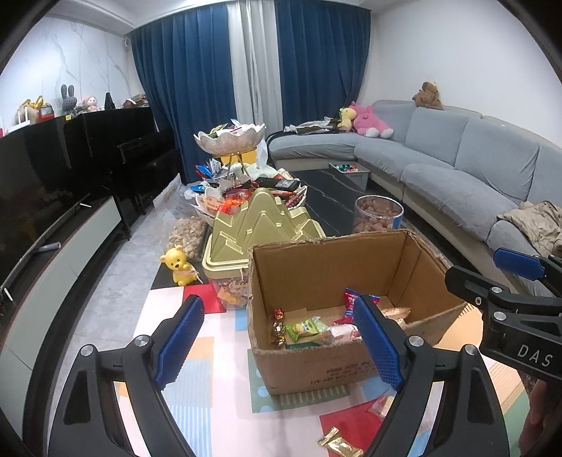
**Report the depth value at the surface at [290, 333].**
12.1 inches

**Estimate the distance that separates the surface at [262, 310] and the surface at [290, 333].**
2.7 inches

**Depth comparison between the surface at [210, 272] and the surface at [152, 203]: which is farther?**
the surface at [152, 203]

**Give me the range from the camera to the surface at [373, 342].**
3.3 inches

**I'd like the distance from the camera to the surface at [262, 310].**
11.0 inches

**Let me know whether the surface at [187, 347] is farther from the camera than 2 inches. Return a boolean.**
true

